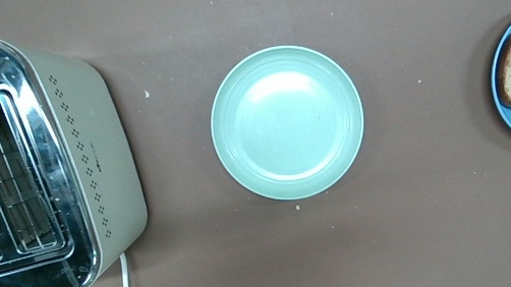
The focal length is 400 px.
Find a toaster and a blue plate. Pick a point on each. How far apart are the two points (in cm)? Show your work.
Toaster: at (42, 140), depth ≈ 34.7 cm
Blue plate: at (286, 116), depth ≈ 52.9 cm
Offset across the image ≈ 22.3 cm
Depth offset = 52.9 − 34.7 = 18.2 cm
Total distance = √(offset across the image² + depth offset²) = √(22.3² + 18.2²) = 28.8 cm
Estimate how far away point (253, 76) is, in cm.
51.2
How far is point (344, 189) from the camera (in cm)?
55.7
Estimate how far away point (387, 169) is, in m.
0.554
